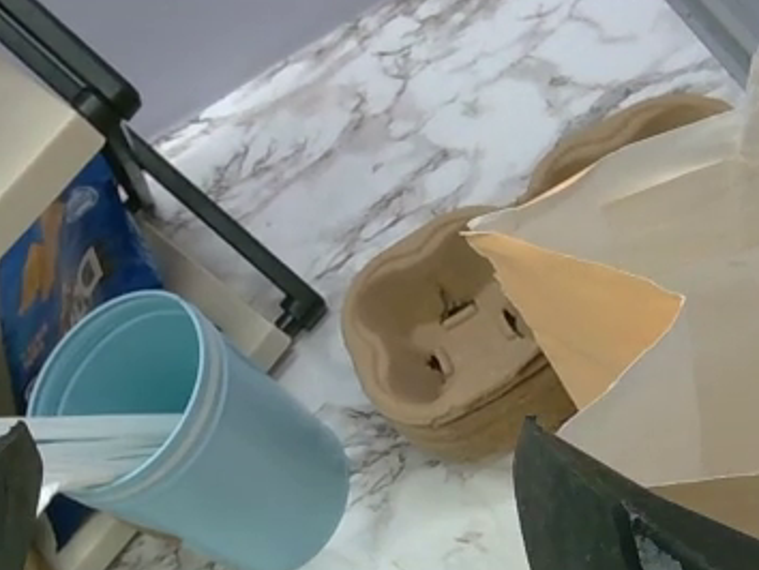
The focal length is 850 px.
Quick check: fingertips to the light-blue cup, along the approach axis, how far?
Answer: 0.128 meters.
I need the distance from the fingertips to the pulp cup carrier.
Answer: I estimate 0.306 meters.
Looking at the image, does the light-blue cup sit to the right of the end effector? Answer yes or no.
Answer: No
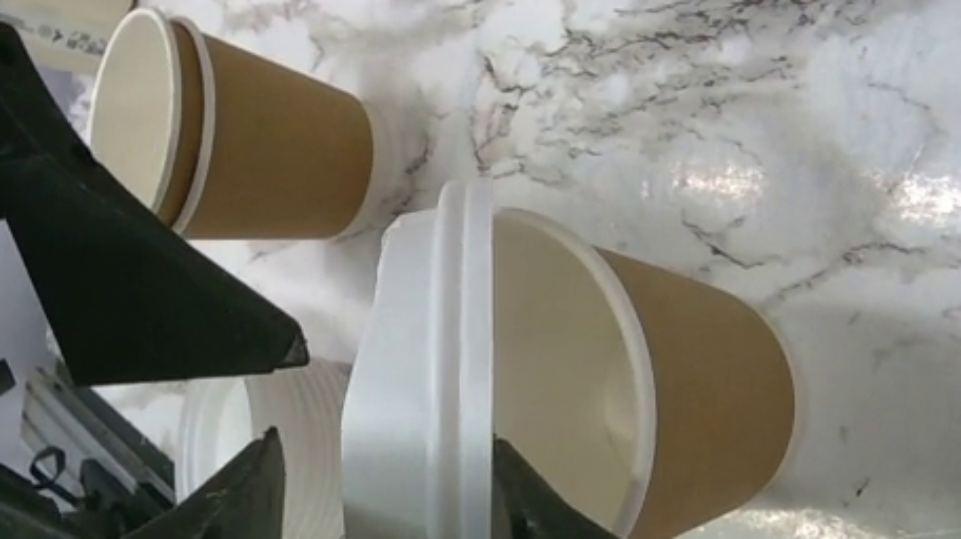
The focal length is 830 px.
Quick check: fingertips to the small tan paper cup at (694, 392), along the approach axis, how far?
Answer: 0.021 meters.
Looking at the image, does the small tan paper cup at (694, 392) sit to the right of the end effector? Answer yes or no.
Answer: Yes
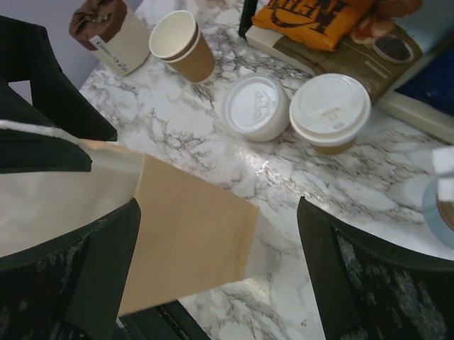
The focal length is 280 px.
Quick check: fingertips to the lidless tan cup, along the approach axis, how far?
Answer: 0.343 meters.
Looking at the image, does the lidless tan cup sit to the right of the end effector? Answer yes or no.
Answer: No
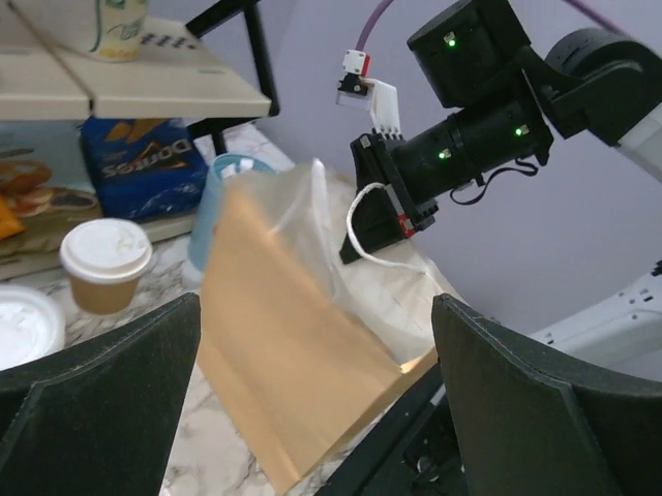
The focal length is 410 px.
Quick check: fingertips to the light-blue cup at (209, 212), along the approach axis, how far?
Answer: 0.309 meters.
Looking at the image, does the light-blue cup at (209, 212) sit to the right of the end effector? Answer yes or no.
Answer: No
